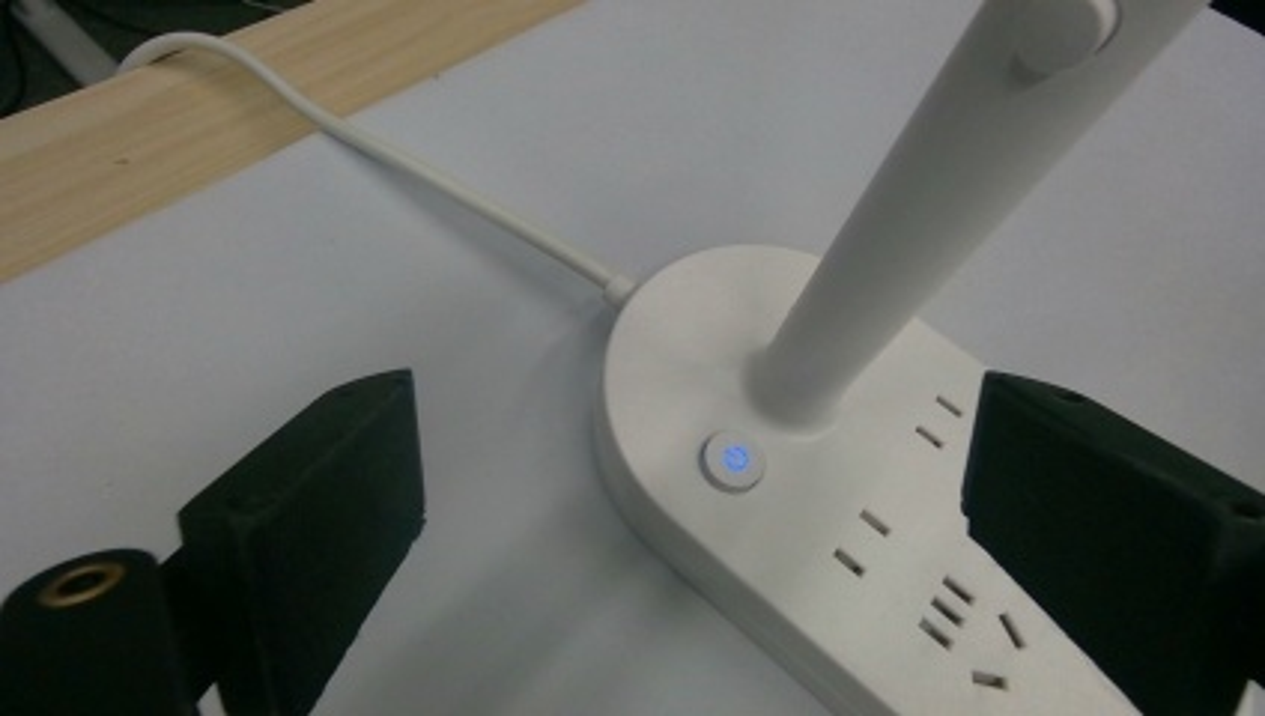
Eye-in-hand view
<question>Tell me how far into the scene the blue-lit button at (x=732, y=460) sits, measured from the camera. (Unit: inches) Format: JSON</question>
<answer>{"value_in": 6.3}</answer>
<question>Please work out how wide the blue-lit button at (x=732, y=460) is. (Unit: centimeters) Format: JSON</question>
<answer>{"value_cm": 1.5}</answer>
